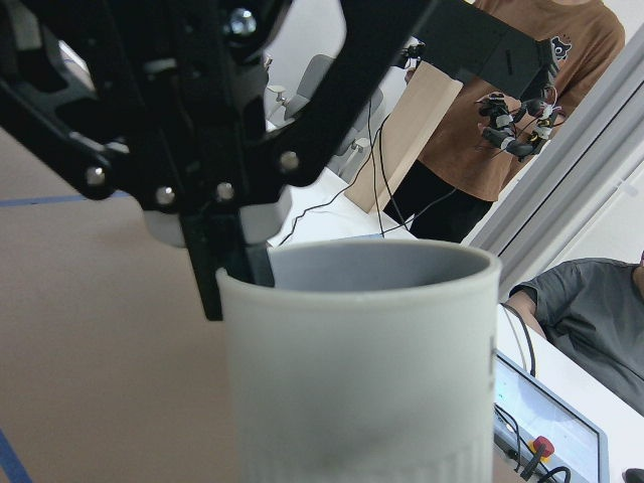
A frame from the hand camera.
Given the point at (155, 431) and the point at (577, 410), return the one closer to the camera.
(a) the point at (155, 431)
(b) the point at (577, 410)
(a)
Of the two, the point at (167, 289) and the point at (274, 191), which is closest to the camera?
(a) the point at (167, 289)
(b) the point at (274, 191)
(b)
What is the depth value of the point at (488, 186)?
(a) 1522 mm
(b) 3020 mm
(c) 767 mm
(a)
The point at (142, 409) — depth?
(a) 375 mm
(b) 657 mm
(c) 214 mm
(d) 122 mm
(a)
